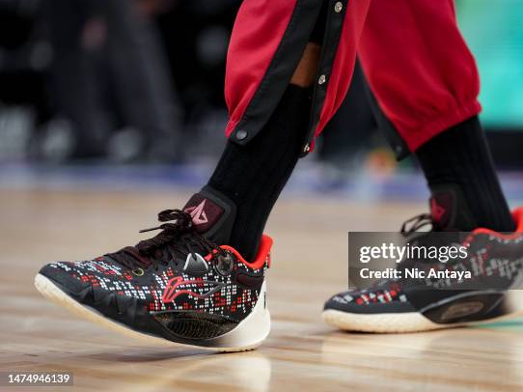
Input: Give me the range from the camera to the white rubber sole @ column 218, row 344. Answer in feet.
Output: 6.6
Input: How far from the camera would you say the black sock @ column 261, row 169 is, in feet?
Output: 6.6
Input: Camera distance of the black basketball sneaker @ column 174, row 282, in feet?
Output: 6.4
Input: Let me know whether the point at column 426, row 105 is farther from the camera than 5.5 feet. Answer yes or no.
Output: Yes.
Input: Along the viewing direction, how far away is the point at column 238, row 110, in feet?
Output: 6.5
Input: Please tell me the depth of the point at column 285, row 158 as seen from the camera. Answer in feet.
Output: 6.6
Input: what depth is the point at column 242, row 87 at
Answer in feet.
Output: 6.5
